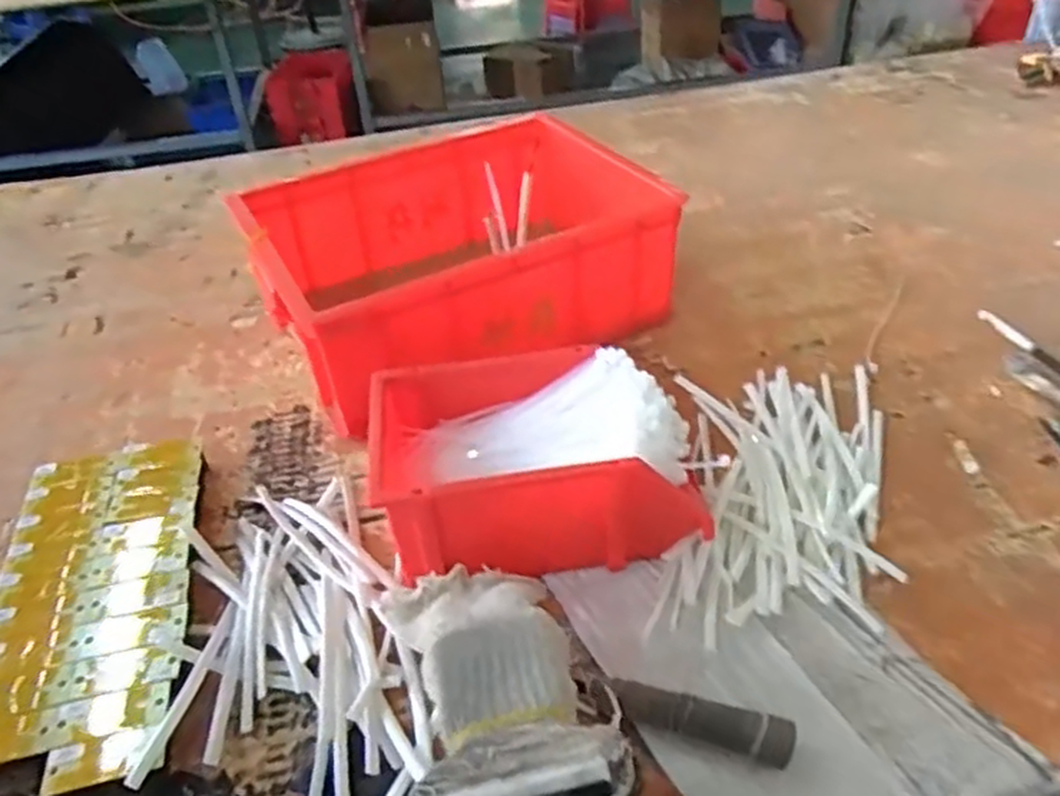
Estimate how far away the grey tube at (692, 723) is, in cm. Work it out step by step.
Endpoints: (618, 701), (794, 745)
Actual span: about 11.8 cm
Span in the image = sqrt((794 - 618)^2 + (745 - 701)^2) = 181 px
Focal length: about 810 px
Depth = focal length * actual span / span in the image = 810 * 11.8 / 181 = 52.8 cm
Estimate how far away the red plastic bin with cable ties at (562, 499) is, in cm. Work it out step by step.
Endpoints: (368, 497), (703, 497)
Actual span: about 27.3 cm
Span in the image = 703 - 368 = 335 px
Depth = focal length * actual span / span in the image = 810 * 27.3 / 335 = 66.0 cm
